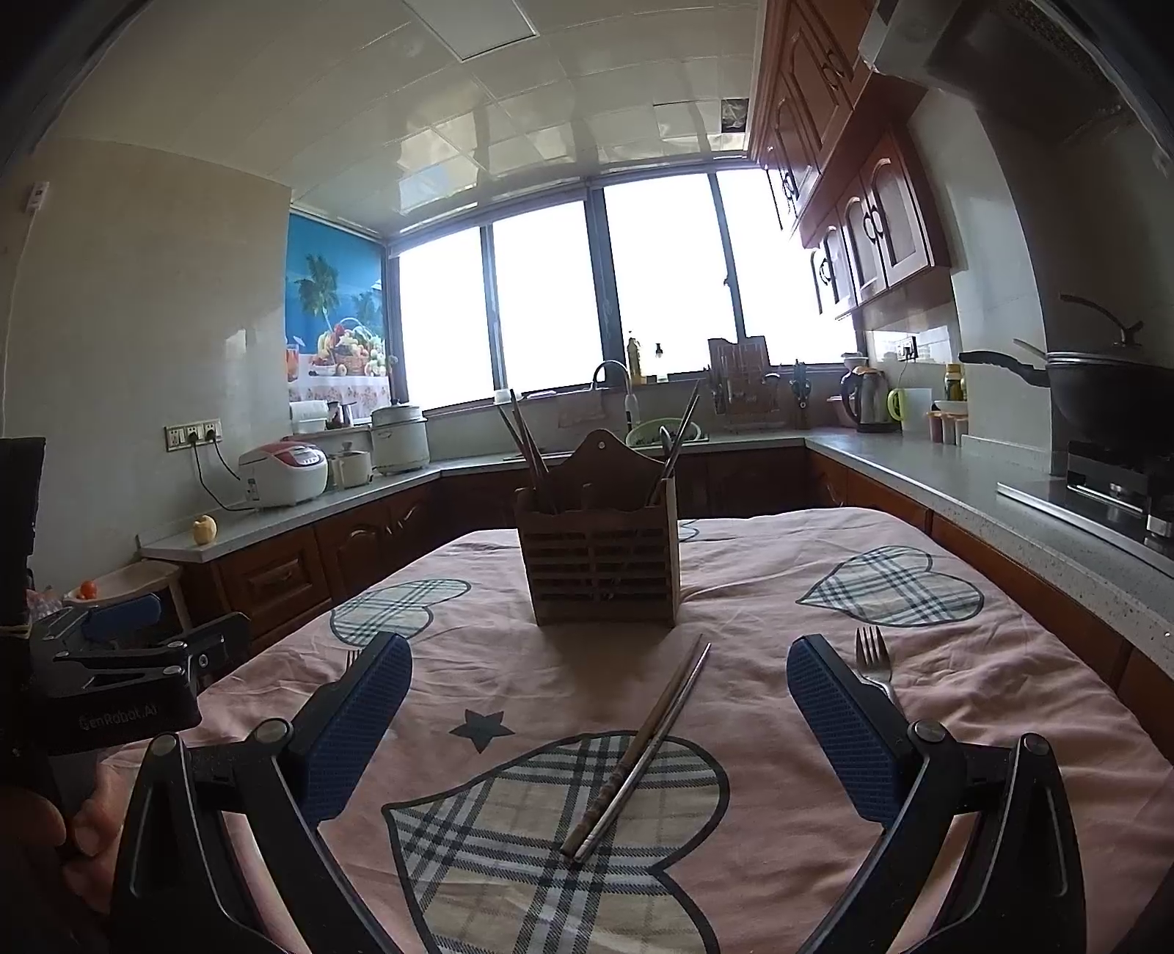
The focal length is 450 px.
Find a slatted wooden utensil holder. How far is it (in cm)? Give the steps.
Pixel: (605, 558)
Edge pixels: (598, 430), (598, 620)
Size in pixels = 620 − 430 = 190 px
True size ≈ 19.4 cm
Depth = focal length × true size / size in pixels = 450 × 19.4 / 190 = 45.9 cm
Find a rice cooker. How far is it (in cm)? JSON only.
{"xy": [287, 472], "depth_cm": 120.3}
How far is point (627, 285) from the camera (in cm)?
220.1
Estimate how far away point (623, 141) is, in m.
1.696
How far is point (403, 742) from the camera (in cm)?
26.9
